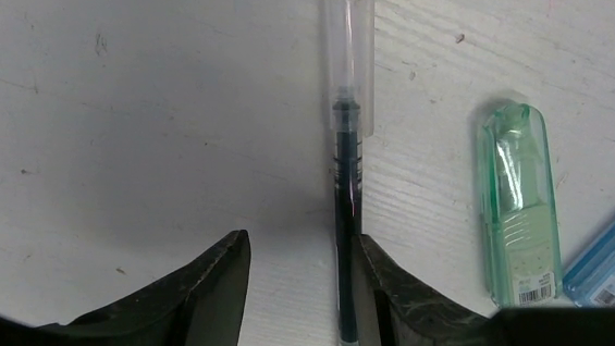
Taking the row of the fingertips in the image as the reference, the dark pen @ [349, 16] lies above it.
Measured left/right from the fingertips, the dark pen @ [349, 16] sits 1.6 centimetres to the right.
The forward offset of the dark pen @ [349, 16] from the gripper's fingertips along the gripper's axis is 4.4 centimetres.
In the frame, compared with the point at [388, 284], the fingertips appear higher.
